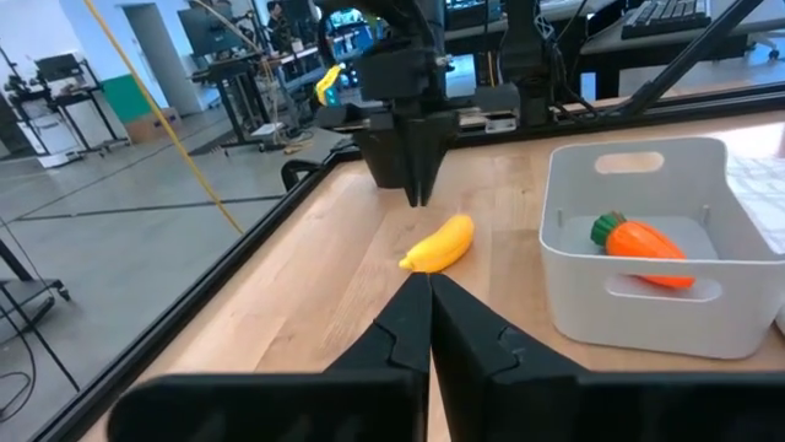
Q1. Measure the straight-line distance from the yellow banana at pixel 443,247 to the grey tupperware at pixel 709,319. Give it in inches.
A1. 8.3 in

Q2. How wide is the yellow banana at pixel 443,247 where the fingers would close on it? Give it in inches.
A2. 1.3 in

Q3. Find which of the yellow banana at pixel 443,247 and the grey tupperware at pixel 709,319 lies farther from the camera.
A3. The yellow banana

